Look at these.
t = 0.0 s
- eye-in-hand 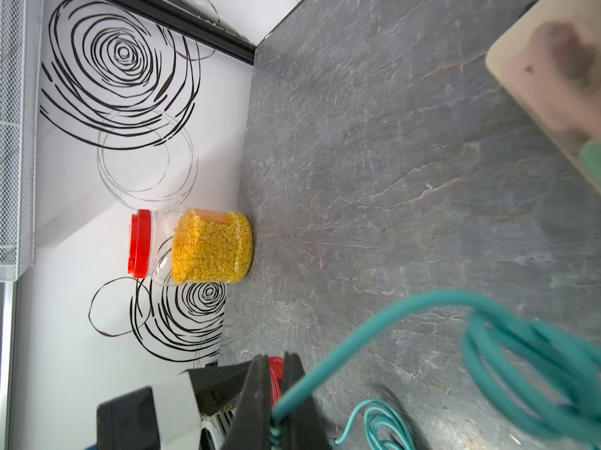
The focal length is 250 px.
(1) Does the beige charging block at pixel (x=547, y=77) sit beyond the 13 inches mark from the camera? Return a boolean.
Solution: False
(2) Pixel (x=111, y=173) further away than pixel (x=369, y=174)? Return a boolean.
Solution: True
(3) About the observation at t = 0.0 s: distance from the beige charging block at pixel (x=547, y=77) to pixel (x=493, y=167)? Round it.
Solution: ~2 inches
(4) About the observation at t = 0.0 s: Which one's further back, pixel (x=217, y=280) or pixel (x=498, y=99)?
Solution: Pixel (x=217, y=280)
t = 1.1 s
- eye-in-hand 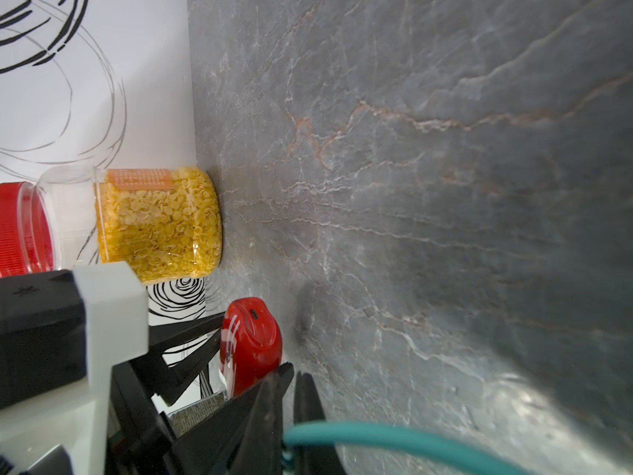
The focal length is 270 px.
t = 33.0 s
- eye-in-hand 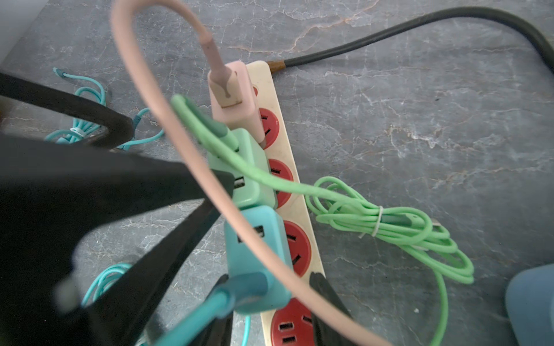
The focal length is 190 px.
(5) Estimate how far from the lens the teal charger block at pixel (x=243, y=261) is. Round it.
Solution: ~3 inches
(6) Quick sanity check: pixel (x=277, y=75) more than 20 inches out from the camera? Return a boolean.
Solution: False
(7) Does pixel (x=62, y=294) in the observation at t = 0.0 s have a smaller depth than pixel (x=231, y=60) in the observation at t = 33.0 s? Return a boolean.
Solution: False
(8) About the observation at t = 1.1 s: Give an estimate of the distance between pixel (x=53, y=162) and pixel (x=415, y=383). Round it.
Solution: ~19 inches
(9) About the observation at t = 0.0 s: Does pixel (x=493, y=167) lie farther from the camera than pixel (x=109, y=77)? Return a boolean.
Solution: False
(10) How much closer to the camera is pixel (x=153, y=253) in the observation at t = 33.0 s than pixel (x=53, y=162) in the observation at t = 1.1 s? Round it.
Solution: 10 inches
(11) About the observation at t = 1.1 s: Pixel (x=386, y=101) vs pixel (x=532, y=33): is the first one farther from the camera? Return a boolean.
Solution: True
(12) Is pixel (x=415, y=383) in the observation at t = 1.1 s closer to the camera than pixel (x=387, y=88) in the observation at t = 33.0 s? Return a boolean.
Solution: True
